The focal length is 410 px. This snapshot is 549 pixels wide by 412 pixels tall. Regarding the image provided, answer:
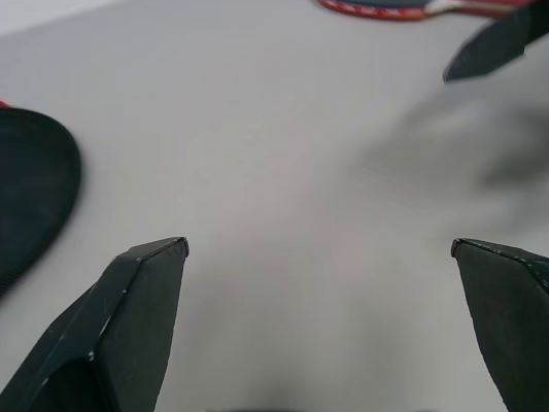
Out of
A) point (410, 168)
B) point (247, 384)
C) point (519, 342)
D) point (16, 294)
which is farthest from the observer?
point (410, 168)

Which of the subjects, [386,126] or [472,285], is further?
[386,126]

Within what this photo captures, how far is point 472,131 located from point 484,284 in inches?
8.02

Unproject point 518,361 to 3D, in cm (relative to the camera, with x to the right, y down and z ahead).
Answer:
(4.5, 2.9, 7.2)

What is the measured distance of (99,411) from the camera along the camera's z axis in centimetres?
6.1

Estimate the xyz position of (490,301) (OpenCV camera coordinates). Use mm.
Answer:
(46, 20, 84)

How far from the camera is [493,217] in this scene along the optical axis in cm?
20.5

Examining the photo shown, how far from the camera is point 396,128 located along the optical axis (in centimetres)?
26.5

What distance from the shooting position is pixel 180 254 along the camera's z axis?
10.2cm

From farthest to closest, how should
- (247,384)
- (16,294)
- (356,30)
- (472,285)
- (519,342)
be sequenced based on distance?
(356,30), (16,294), (247,384), (472,285), (519,342)

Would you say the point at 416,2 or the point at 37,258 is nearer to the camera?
the point at 37,258

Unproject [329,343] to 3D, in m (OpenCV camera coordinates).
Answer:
(0.021, 0.052, 0.150)

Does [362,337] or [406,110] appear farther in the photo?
[406,110]

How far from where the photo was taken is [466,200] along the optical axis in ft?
0.704

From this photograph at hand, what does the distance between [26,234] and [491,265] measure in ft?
0.678

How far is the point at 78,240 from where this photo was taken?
20.4 centimetres

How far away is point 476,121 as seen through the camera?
0.885 feet

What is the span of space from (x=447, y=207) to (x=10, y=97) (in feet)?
1.032

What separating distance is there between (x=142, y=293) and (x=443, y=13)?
45.9cm

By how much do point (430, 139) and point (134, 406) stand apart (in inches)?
9.35

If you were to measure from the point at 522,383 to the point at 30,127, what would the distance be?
11.70 inches

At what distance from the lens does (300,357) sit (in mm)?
147

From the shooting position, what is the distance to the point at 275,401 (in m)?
0.136
